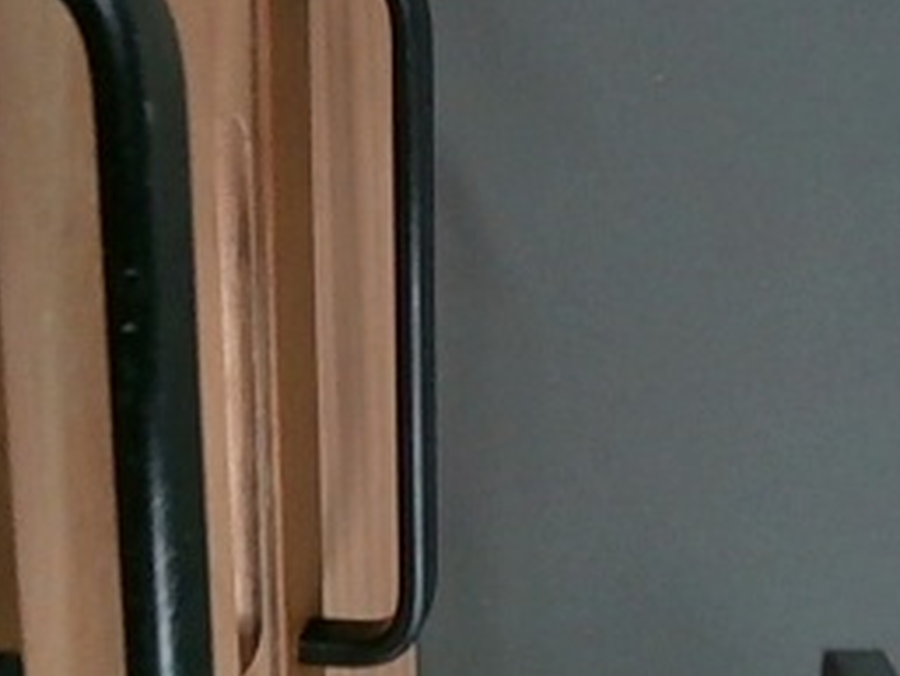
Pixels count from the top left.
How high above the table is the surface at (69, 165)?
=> 0.238 metres
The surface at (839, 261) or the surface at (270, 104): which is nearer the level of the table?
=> the surface at (839, 261)
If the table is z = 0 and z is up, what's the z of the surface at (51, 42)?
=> 0.240 metres
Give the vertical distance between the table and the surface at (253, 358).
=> 0.157 metres
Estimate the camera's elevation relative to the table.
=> 0.420 metres
